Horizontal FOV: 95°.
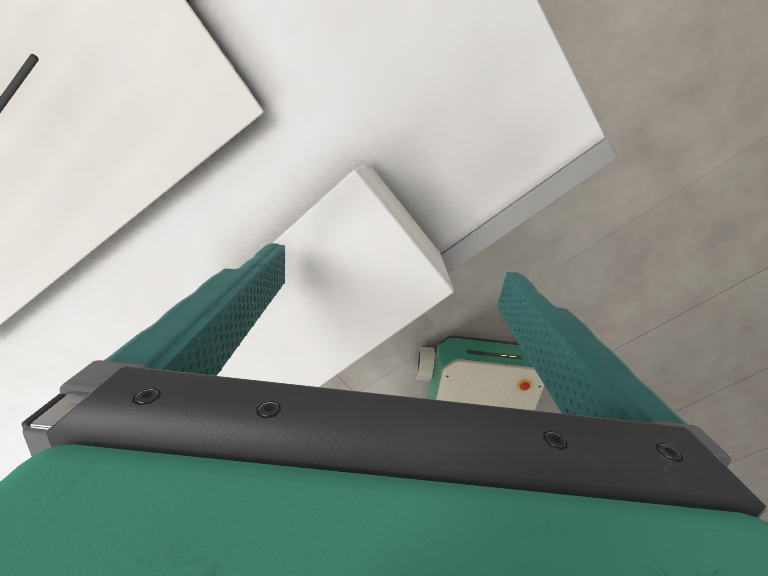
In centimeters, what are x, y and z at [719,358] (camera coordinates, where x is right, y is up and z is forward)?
(132.9, -27.9, 138.8)

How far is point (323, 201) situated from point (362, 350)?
4.17 inches

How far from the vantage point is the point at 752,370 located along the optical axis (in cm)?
140.8

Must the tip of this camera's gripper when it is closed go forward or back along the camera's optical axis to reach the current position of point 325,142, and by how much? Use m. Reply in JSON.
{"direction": "forward", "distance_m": 0.074}

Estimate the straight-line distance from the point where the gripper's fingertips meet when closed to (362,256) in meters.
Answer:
0.029

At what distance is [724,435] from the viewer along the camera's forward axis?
154.8 cm

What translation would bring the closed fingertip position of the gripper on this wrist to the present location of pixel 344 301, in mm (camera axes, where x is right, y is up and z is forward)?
(-33, -16, 28)

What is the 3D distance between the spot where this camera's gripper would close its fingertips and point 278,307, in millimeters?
87

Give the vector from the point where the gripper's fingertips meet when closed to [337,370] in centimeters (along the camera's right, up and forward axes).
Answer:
(-4.0, -6.7, 4.9)

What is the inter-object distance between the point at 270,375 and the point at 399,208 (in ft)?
0.518

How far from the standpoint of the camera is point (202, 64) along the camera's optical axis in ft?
0.817

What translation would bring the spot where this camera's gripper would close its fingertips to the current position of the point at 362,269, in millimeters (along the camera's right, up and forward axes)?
(-20, 6, 19)

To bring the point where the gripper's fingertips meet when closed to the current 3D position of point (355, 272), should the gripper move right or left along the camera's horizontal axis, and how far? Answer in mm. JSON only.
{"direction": "left", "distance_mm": 25}

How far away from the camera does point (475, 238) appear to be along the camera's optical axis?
1.008 ft

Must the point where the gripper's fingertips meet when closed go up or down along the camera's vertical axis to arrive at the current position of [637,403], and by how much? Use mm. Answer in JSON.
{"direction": "down", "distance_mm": 40}

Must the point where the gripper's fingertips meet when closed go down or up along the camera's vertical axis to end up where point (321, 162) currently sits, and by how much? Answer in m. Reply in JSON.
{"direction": "up", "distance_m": 0.097}

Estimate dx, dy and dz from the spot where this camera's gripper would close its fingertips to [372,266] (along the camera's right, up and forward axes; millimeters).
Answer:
(-13, 7, 18)

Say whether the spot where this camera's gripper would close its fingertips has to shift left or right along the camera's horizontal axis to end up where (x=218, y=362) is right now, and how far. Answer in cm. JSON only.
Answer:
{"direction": "left", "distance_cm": 6.6}

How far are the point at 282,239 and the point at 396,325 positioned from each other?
0.094 m

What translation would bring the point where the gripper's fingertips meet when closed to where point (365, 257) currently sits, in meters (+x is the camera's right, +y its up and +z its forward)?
(-0.018, 0.013, 0.016)
